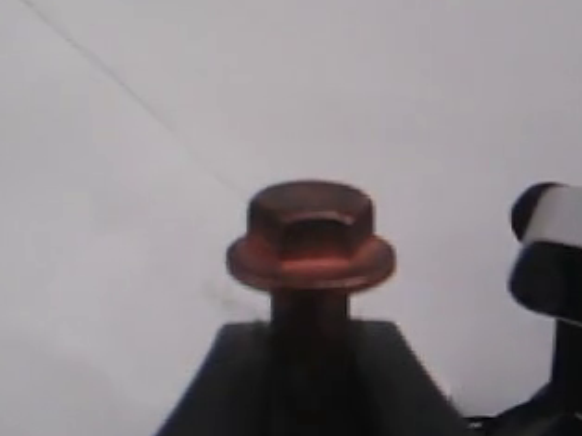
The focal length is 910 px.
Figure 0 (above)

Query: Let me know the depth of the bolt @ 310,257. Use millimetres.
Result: Around 101 mm
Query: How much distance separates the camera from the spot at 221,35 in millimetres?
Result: Around 647 mm
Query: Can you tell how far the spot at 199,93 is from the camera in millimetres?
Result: Around 670 mm
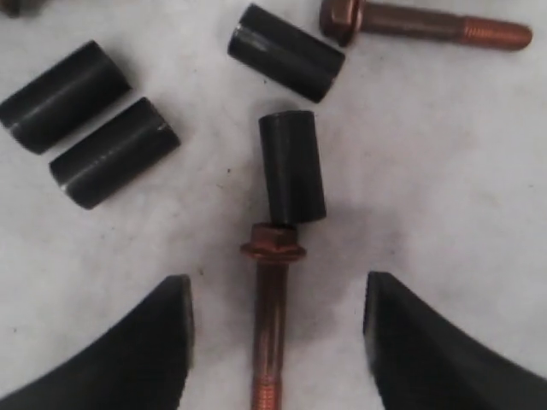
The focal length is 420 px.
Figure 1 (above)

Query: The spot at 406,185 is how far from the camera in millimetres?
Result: Around 142 mm
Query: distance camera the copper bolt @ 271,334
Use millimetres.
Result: Around 132 mm
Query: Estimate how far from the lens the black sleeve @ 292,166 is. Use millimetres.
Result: Around 122 mm
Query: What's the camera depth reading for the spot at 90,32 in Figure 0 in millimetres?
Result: Around 678 mm
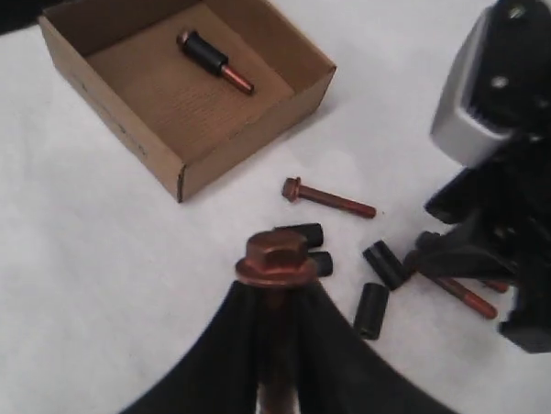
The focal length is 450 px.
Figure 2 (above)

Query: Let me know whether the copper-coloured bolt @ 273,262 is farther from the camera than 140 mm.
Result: Nope
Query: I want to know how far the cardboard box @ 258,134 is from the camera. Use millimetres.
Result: Around 312 mm
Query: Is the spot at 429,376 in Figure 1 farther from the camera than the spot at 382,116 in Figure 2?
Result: Nope
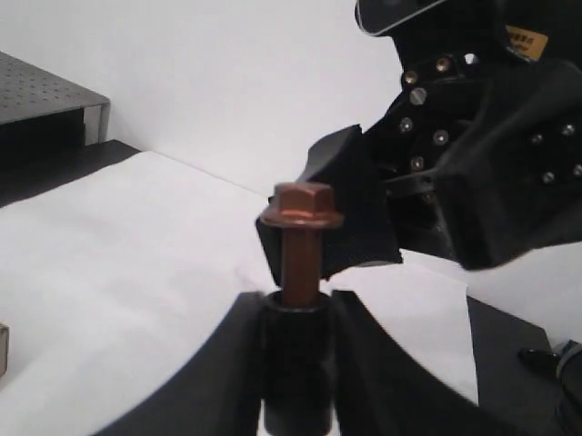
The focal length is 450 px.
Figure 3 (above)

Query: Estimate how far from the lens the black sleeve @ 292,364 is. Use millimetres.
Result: Around 103 mm
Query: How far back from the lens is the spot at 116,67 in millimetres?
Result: Around 712 mm
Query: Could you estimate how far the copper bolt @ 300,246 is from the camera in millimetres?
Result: Around 109 mm
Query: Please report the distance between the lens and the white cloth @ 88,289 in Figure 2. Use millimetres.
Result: Around 278 mm
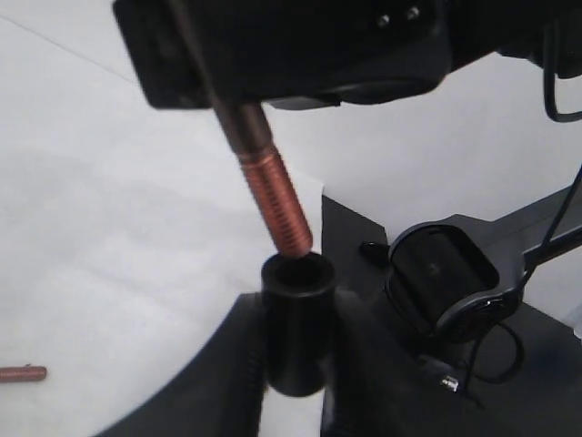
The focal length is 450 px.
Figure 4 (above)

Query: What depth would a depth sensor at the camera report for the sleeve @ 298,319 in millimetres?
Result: Around 99 mm
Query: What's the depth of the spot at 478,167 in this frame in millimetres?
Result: Around 653 mm
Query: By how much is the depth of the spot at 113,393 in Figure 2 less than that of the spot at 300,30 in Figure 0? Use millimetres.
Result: 367 mm
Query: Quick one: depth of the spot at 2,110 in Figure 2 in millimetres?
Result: Around 310 mm
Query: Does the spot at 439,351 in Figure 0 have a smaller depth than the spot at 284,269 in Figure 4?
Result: Nope
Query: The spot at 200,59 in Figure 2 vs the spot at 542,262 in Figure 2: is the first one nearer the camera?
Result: Nope
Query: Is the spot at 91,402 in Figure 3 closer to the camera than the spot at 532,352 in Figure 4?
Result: Yep
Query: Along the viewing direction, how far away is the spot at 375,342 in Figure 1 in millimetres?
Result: Around 97 mm
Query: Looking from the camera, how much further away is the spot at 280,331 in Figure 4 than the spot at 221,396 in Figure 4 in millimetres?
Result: Around 30 mm
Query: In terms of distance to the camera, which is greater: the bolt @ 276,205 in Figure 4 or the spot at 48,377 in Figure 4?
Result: The spot at 48,377 in Figure 4
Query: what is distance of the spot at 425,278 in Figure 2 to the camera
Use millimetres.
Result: Around 325 mm
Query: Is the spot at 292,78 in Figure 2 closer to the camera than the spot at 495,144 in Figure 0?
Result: Yep
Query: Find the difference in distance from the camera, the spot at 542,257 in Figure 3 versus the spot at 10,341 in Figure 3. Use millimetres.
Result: Around 244 mm
